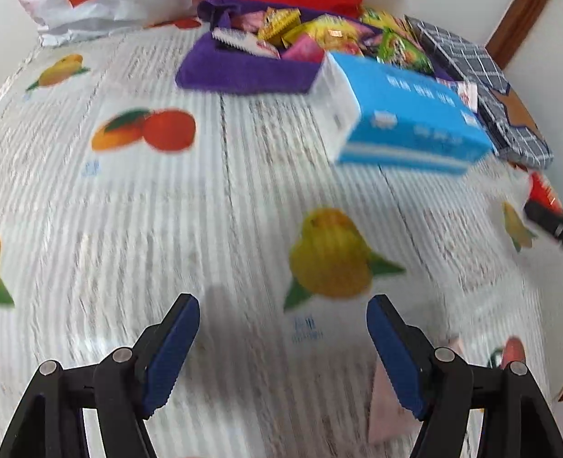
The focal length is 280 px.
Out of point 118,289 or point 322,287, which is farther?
point 322,287

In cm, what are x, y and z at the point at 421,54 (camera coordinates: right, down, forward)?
(17.0, -21.1, 26.1)

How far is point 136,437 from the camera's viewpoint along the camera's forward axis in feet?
0.14

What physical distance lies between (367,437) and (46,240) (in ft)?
0.72

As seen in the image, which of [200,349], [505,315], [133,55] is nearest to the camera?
[200,349]

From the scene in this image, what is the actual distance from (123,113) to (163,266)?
139mm

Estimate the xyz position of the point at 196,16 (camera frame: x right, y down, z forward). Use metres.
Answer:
(-0.125, -0.310, 0.310)

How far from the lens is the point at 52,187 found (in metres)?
0.14

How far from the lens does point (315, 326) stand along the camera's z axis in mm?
139

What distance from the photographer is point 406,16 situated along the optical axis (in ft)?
1.28

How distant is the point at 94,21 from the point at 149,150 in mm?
269

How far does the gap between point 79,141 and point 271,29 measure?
221 mm

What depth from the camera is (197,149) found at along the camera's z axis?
187 mm

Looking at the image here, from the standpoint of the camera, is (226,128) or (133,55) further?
(133,55)

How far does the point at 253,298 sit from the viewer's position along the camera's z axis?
14.1cm

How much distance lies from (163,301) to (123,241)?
0.143 feet

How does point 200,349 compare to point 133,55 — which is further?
point 133,55

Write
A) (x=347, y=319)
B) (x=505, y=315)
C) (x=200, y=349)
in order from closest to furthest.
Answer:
(x=200, y=349) → (x=347, y=319) → (x=505, y=315)

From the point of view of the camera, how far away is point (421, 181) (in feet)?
0.73

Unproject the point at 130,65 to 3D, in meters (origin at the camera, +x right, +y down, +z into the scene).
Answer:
(-0.157, -0.168, 0.223)

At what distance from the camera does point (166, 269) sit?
140 mm

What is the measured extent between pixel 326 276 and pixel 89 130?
206mm

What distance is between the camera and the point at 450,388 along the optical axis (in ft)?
0.18
